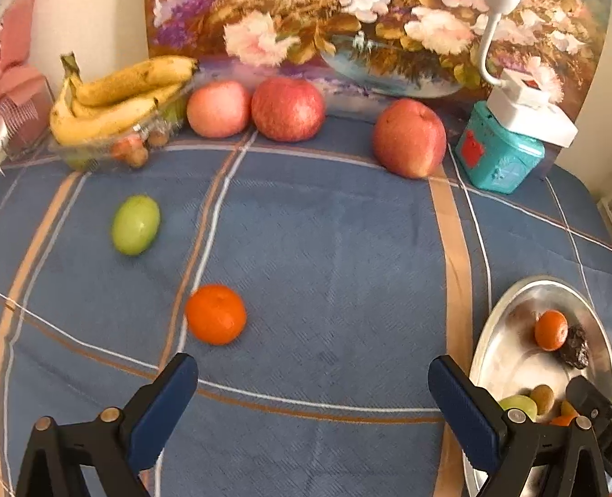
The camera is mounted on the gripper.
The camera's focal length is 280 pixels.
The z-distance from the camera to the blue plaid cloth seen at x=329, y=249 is twenty-one centimetres.
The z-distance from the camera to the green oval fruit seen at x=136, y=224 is nineteen centimetres.
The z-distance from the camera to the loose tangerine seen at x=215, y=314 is sixteen centimetres.
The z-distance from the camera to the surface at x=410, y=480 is thirteen centimetres.
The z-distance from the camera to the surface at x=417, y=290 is twenty centimetres.
